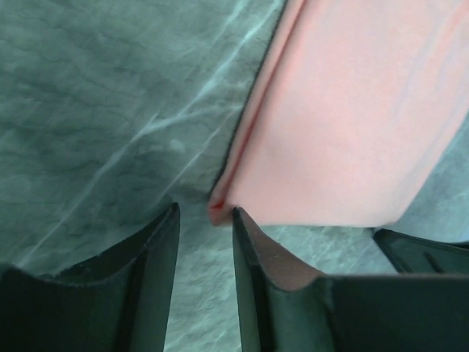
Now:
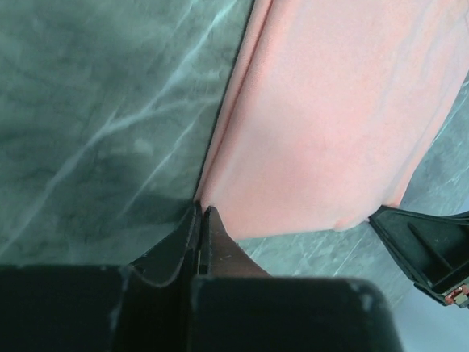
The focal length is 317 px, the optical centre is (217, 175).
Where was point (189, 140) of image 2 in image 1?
[216, 142]
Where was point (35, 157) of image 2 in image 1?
[88, 150]
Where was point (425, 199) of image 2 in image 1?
[433, 212]
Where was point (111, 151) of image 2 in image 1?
[150, 148]
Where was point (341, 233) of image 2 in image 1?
[349, 239]
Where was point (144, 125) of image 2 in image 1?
[179, 127]
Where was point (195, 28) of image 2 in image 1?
[228, 44]
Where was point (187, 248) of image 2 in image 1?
on the gripper
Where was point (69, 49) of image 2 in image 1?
[124, 60]
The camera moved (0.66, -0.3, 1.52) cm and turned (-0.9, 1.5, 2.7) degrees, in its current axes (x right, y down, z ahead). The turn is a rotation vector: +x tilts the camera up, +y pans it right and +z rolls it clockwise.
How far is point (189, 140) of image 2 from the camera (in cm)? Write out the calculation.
Match in image 1: (216, 142)
Lens distortion: small
Without the rotation = (216, 142) rotated by (0.9, -1.5, -2.7) degrees = (206, 137)
Disparity in x = 206 - 189 = 17 px
Pixels from centre = 206 - 217 = -11 px
Depth = (focal length × move right - pixels from centre × move ahead) / disparity = (317 × 0.66 - (-11) × 1.52) / 17 = (209.22 - (-16.72)) / 17 = 225.94 / 17 = 13.3 cm
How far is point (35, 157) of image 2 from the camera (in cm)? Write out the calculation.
Match in image 1: (88, 150)
Lens distortion: small
Without the rotation = (88, 150) rotated by (0.9, -1.5, -2.7) degrees = (77, 151)
Disparity in x = 77 - 35 = 42 px
Pixels from centre = 77 - 217 = -140 px
Depth = (focal length × move right - pixels from centre × move ahead) / disparity = (317 × 0.66 - (-140) × 1.52) / 42 = (209.22 - (-212.8)) / 42 = 422.02 / 42 = 10.0 cm
